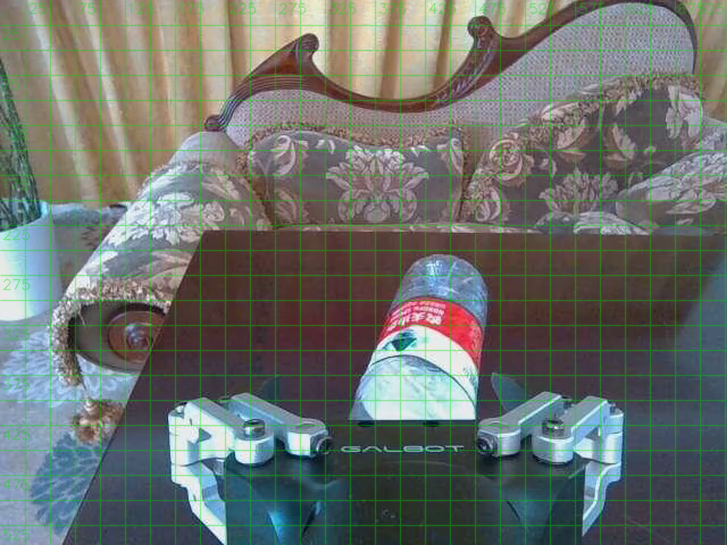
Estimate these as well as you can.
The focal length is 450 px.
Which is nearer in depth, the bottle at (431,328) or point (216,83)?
the bottle at (431,328)

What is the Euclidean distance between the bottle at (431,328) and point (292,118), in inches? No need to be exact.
52 inches

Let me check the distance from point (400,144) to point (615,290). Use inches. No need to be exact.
43 inches

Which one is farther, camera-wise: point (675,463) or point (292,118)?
point (292,118)

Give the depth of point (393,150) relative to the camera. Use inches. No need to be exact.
55 inches

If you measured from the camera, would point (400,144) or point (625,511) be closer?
point (625,511)

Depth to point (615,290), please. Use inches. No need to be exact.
16 inches

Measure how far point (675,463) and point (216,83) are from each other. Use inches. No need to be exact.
82 inches

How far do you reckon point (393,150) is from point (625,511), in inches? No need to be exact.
50 inches

